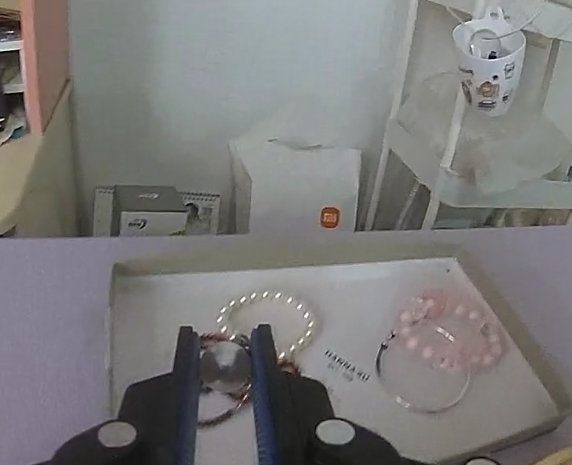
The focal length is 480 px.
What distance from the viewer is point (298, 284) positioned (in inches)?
14.85

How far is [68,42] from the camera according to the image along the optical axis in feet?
2.30

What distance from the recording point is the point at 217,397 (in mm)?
284

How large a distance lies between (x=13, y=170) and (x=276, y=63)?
518 mm

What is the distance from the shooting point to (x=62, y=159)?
70.3 cm

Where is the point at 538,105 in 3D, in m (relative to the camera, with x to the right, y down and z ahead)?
(0.570, -0.275, 0.947)

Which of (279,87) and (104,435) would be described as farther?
(279,87)

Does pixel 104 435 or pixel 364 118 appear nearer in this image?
pixel 104 435

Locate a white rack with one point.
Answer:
(486, 119)

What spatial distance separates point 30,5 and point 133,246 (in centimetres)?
32.5

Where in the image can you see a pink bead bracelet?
(452,335)

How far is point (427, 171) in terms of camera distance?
77.0 centimetres

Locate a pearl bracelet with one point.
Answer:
[267, 309]

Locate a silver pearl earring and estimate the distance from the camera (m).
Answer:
(224, 367), 0.123 m

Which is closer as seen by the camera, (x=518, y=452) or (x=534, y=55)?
(x=518, y=452)

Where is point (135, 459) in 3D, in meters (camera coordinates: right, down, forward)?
(-0.025, 0.039, 0.074)

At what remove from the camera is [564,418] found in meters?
0.28

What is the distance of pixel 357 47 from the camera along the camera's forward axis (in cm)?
85.0

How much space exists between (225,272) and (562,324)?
311 mm

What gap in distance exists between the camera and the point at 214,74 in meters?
0.82

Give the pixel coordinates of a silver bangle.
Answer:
[423, 378]

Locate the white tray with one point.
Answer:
[526,370]

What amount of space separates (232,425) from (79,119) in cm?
70.4
